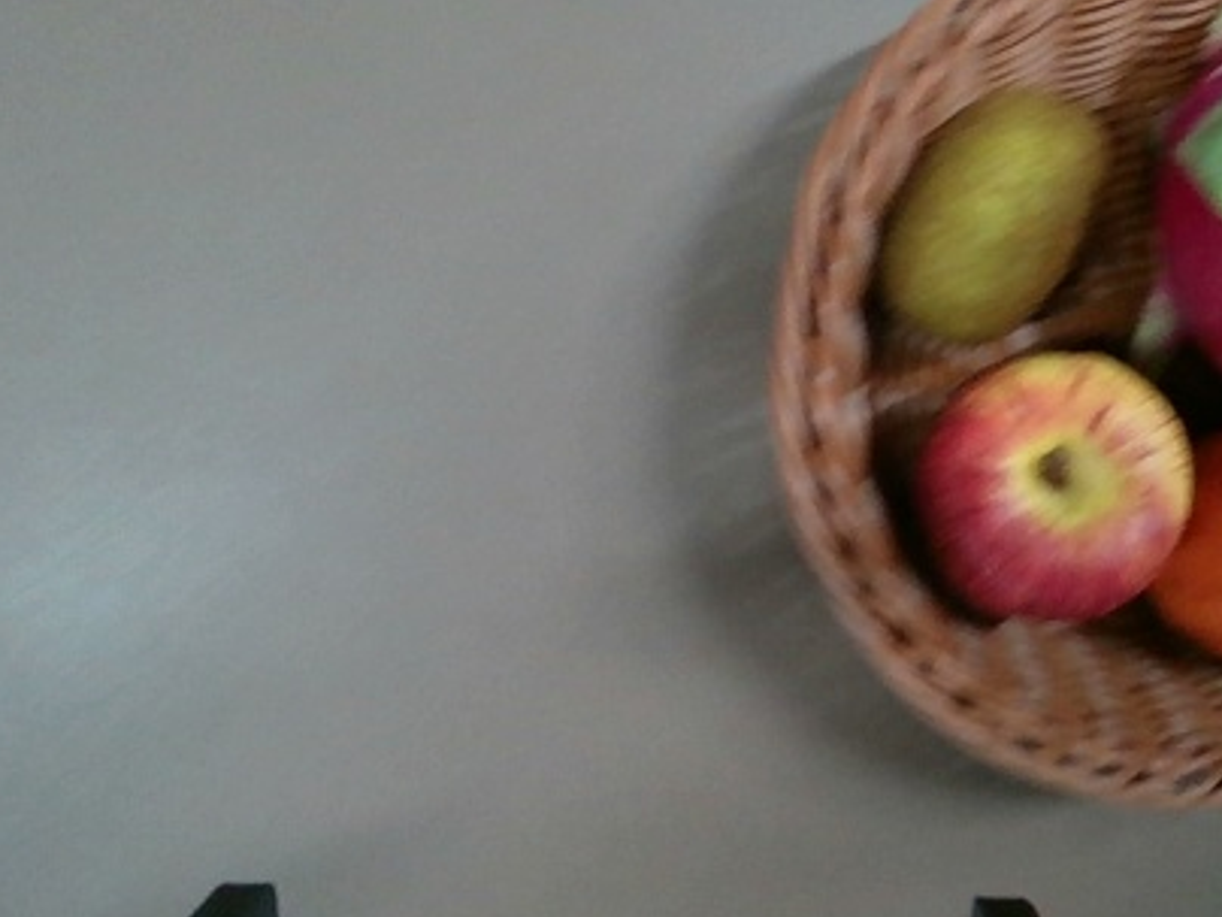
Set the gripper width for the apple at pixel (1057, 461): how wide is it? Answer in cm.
The apple at pixel (1057, 461): about 6.9 cm.
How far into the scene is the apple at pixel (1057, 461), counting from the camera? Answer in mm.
Around 297 mm.
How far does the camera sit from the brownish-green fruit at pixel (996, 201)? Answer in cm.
About 29.1 cm.
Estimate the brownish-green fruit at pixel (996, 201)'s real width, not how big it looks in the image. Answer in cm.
It's about 4.7 cm across.
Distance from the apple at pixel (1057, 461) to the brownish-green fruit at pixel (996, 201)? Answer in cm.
6.7 cm
